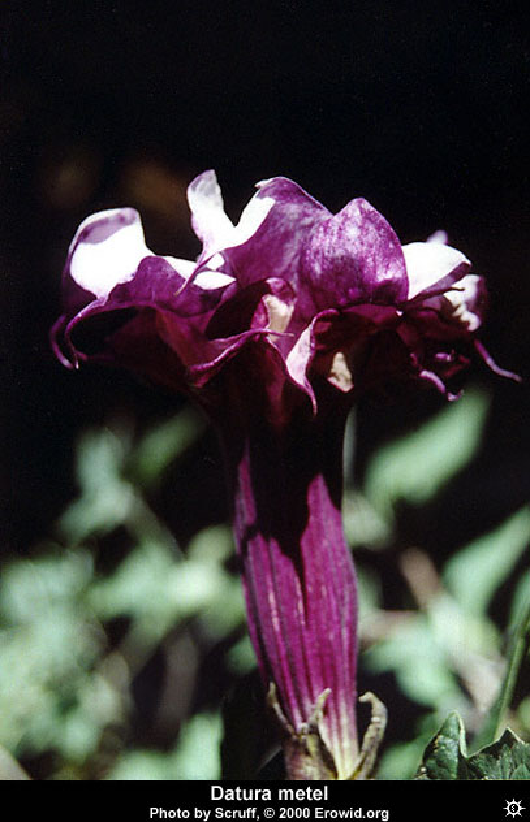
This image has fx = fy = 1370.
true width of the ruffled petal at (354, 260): 21 mm
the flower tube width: 87 mm
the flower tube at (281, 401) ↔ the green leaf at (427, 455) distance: 103 mm
